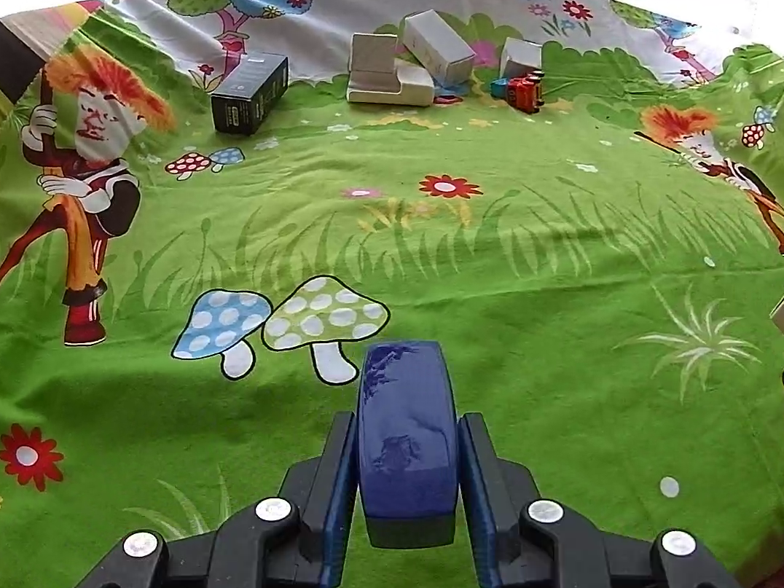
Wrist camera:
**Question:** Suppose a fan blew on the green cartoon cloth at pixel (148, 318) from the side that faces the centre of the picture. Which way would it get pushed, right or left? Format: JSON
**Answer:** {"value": "left"}

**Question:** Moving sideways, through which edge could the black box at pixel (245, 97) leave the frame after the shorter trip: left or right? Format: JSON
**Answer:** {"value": "left"}

